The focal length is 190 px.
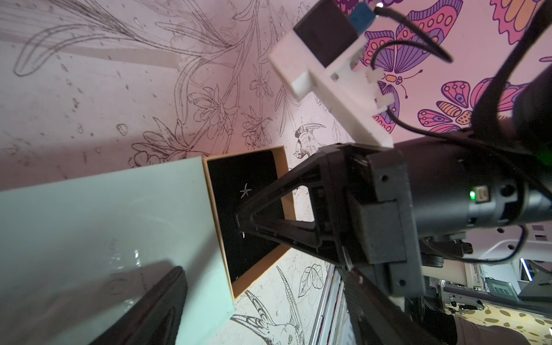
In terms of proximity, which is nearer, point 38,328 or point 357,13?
point 38,328

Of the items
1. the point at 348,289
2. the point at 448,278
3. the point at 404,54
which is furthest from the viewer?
the point at 448,278

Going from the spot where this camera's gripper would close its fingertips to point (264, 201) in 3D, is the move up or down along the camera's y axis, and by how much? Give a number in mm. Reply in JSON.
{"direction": "up", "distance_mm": 28}

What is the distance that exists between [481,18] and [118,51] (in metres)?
0.556

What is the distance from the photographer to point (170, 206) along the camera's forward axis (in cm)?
9.7

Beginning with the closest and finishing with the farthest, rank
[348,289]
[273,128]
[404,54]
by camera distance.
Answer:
1. [348,289]
2. [273,128]
3. [404,54]

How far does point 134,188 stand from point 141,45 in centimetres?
9.8

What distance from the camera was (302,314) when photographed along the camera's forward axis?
23.2 centimetres

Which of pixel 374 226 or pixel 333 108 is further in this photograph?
pixel 333 108

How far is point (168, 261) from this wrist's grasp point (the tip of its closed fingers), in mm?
48

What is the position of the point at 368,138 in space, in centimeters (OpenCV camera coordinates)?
(5.6, -1.6, 10.6)

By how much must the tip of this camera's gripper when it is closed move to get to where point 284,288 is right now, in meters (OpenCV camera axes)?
(0.019, 0.071, 0.116)

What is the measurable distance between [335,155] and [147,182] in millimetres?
99

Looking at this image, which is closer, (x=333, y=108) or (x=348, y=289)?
(x=348, y=289)

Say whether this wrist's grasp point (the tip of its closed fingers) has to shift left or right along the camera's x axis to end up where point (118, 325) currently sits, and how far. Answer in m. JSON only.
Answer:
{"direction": "left", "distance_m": 0.048}

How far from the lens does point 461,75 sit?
1.308 ft

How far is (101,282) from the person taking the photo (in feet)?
0.245

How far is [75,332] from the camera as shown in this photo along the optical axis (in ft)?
0.224

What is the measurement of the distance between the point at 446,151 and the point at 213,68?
17.7 centimetres

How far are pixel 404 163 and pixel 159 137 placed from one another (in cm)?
14.0

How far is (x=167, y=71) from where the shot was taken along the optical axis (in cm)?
14.0

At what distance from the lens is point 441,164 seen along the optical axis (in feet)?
0.342

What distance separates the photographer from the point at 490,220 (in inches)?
3.94

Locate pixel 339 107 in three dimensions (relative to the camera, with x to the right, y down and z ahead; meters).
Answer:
(0.042, -0.034, 0.112)

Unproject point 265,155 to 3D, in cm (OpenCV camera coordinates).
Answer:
(-0.1, -1.2, 17.4)

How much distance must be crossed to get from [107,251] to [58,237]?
0.016 m

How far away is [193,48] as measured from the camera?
15.8 centimetres
